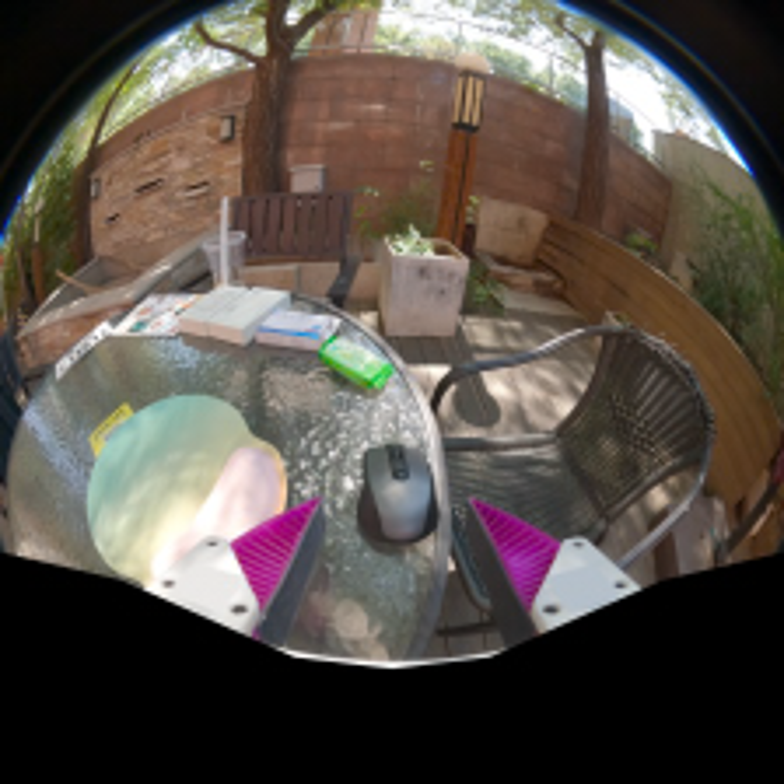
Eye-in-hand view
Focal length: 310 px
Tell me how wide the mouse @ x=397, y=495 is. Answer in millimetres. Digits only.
54

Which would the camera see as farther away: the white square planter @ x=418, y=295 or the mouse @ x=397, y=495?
white square planter

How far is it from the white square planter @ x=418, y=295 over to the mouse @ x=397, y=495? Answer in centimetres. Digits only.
152.6

